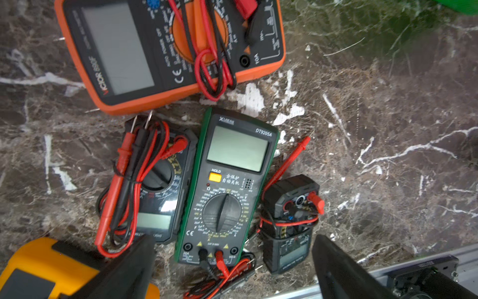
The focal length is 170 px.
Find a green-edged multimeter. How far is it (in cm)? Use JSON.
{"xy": [238, 140], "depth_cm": 17.5}
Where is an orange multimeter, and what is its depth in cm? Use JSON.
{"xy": [125, 37], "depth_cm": 12.3}
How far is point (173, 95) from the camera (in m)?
0.14
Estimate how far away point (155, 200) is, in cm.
16.3
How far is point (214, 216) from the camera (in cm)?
18.5
